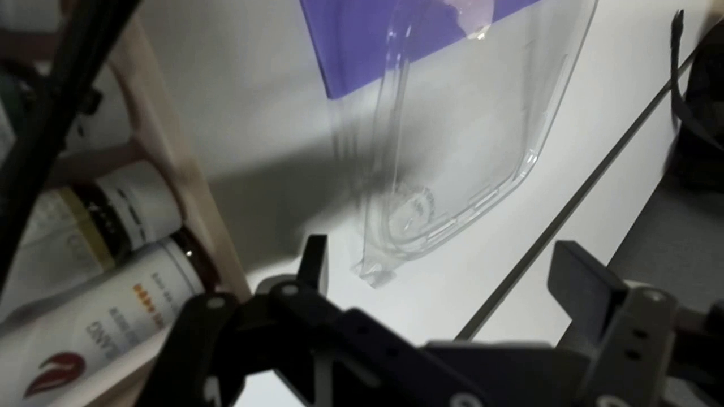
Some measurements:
What's the camera's distance to the lid at (464, 130)? (in meters) Leave out the unit. 0.238
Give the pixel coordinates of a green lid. not in the image
The surface at (407, 329) — depth? (in meters) Leave out the unit. 0.243
